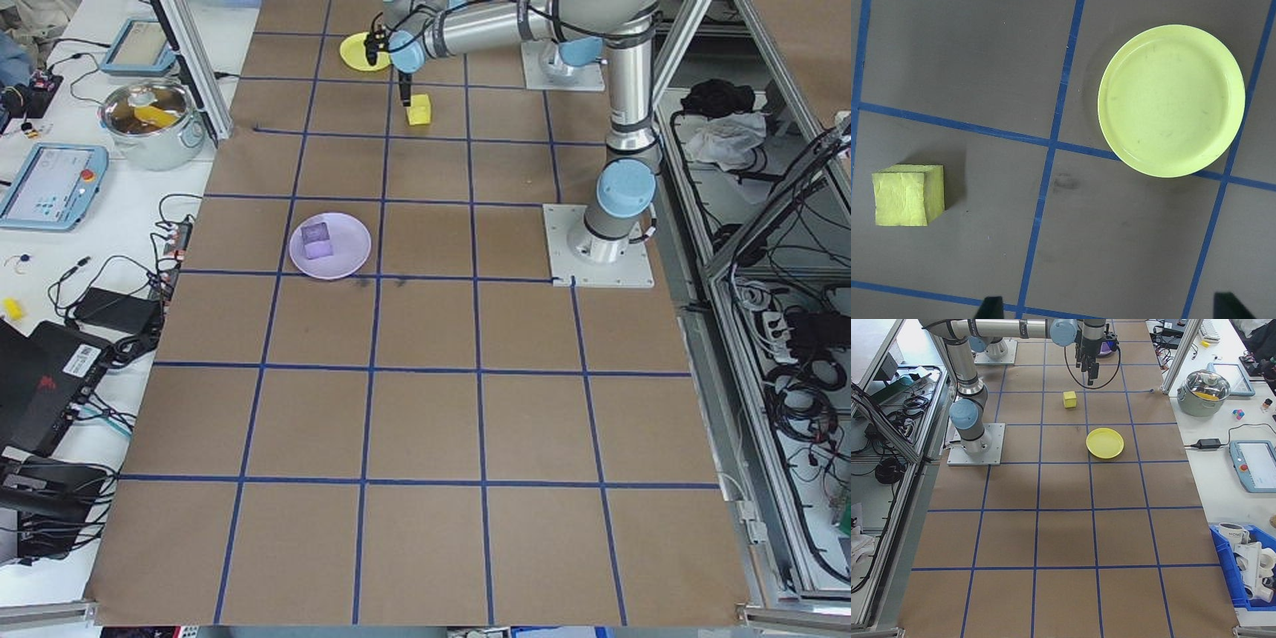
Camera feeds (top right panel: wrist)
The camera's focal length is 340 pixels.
Question: the yellow block seen at <907, 196>, width
(A) 4.2 cm
(B) 8.0 cm
Answer: B

Question: Tell me if the yellow plate seen at <1172, 100> would slide into a 43 cm opening without touching the sides.
(A) Yes
(B) No
Answer: A

